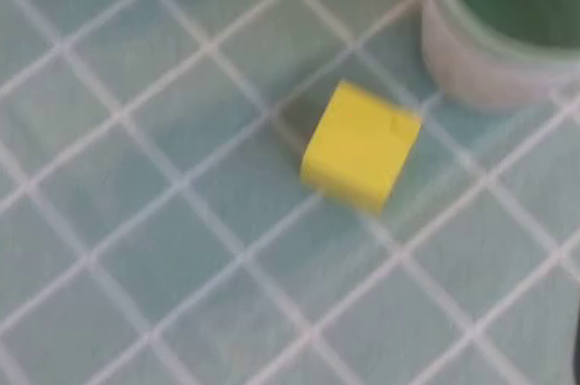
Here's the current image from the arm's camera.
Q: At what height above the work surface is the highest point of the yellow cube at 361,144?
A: Roughly 0.04 m
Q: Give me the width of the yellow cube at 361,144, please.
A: Roughly 0.03 m
